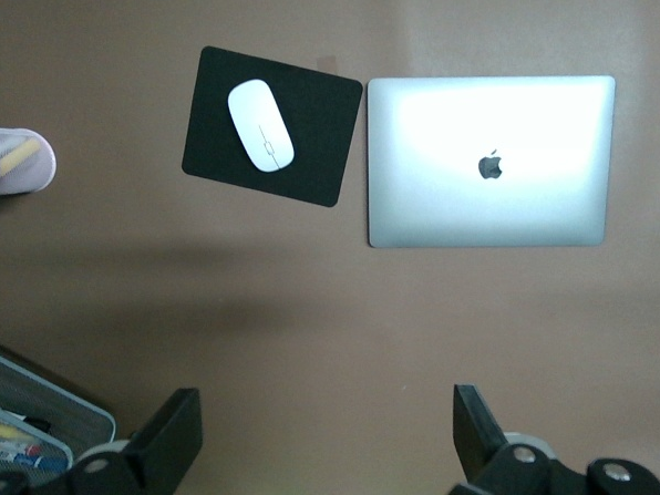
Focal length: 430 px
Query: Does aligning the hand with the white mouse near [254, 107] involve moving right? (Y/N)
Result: N.
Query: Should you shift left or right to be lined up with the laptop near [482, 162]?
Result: right
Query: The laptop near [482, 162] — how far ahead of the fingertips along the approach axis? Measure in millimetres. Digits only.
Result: 386
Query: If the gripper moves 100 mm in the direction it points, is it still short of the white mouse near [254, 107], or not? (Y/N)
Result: Y.
